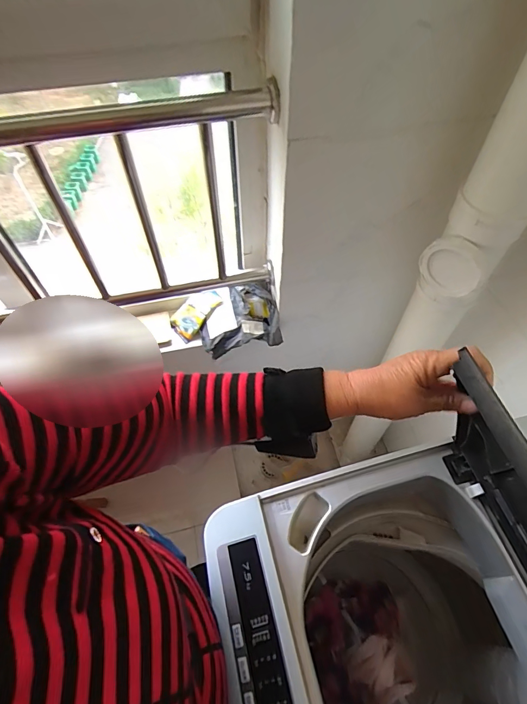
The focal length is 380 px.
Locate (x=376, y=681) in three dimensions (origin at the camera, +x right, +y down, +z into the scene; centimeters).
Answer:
(26.4, 77.0, 87.9)

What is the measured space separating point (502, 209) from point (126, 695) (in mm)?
694

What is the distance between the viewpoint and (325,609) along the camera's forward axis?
947 mm

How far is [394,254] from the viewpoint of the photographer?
80.4 centimetres

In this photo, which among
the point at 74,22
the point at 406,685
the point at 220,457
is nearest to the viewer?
the point at 74,22

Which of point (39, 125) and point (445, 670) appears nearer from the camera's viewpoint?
point (39, 125)

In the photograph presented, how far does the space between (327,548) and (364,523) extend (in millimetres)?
78

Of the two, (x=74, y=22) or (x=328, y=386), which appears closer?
(x=328, y=386)

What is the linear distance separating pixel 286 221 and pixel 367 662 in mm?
1018

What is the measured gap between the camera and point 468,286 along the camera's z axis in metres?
0.62

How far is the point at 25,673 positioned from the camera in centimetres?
19.8

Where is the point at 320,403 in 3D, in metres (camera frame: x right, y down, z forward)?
(0.059, 0.053, 0.390)

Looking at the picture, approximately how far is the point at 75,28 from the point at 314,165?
395mm

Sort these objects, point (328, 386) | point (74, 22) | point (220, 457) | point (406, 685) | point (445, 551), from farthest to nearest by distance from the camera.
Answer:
point (220, 457)
point (406, 685)
point (445, 551)
point (74, 22)
point (328, 386)

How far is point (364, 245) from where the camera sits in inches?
31.24

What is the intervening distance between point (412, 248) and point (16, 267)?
0.79 meters

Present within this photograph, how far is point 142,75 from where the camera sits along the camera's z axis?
1.933ft

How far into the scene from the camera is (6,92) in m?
0.58

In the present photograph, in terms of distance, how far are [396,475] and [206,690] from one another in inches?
14.57

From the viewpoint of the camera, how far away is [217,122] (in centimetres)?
59.3

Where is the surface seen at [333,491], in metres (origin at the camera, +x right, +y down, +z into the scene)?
(0.109, 0.217, 0.584)

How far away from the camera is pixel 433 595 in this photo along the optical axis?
94.1 centimetres

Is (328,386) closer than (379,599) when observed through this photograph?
Yes
